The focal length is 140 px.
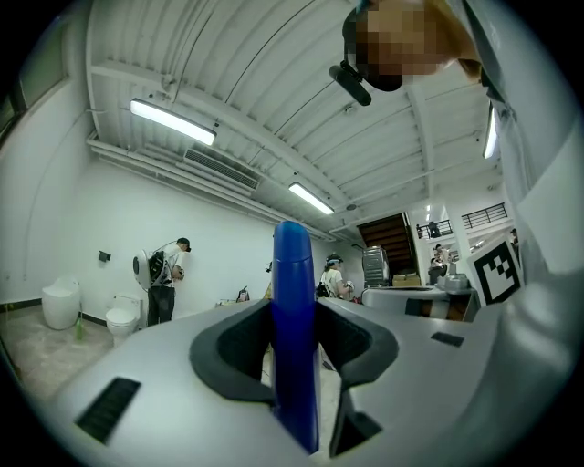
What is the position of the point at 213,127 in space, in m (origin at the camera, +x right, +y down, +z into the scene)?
(-1.017, -1.365, 1.395)

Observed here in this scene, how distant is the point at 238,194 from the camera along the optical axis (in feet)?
7.738

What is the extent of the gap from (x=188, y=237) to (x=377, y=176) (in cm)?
344.6

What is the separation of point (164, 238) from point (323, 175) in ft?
9.265

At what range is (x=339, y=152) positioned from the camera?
5.841 ft

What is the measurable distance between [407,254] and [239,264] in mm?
4645

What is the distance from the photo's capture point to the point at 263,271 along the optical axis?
9.432 ft

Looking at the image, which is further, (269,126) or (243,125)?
(269,126)

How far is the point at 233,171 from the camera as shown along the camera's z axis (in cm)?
197.6

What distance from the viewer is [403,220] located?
296.9 cm

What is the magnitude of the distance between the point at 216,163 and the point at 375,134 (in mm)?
2279

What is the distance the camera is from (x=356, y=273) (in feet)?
14.959

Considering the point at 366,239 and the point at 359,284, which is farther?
the point at 359,284

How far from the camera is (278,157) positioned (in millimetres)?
1917

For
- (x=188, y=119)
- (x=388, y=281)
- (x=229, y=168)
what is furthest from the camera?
(x=388, y=281)

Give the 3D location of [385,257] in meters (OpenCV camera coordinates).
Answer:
(2.321, 0.653, 2.992)

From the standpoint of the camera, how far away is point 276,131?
1538 millimetres
